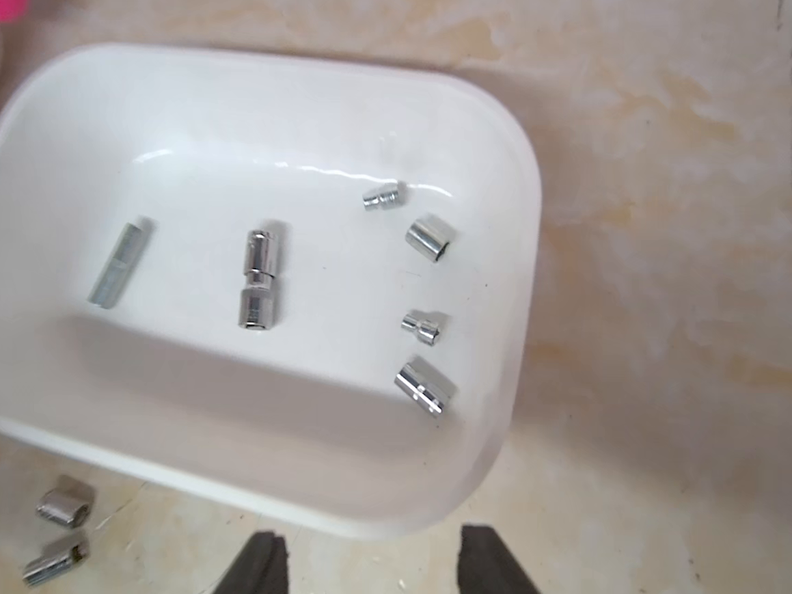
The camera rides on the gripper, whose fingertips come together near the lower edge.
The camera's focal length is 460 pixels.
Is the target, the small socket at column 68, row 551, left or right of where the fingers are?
That's left.

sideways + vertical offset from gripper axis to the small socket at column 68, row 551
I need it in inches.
Shift 6.0 inches to the left and 4.7 inches down.

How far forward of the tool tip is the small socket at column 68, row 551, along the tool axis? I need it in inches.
3.6 inches.

